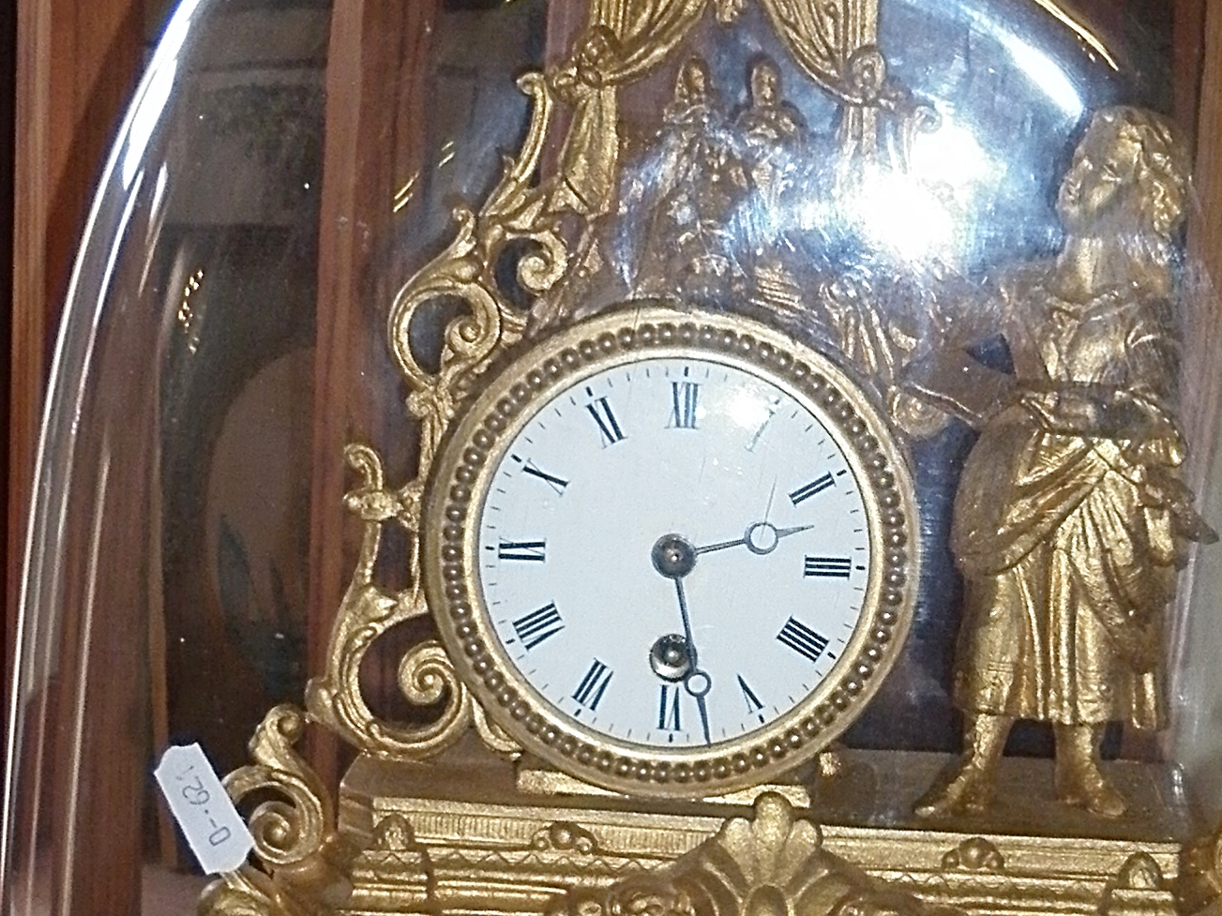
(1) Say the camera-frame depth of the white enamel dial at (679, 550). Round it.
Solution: Approximately 0.82 m.
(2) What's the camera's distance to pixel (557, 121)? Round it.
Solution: The camera is 0.85 m from pixel (557, 121).
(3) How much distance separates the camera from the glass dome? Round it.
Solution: 0.82 m, roughly.
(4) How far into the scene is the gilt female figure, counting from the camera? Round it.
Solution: 0.83 m or so.
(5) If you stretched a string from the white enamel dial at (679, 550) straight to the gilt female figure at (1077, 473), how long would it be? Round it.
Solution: My estimate is 0.08 m.
